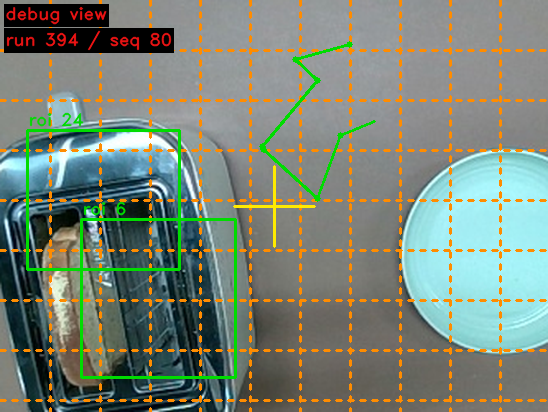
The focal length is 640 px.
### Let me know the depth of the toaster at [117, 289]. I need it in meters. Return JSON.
{"result_m": 0.467}

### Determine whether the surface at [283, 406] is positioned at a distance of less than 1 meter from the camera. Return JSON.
{"result": true}

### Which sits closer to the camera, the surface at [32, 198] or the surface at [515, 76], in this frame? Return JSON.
{"result": "surface at [32, 198]"}

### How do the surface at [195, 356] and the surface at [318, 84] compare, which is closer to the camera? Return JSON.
{"result": "surface at [195, 356]"}

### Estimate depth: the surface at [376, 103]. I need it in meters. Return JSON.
{"result_m": 0.614}

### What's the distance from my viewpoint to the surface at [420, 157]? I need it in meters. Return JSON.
{"result_m": 0.615}

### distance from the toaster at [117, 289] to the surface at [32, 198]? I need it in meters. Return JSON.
{"result_m": 0.086}

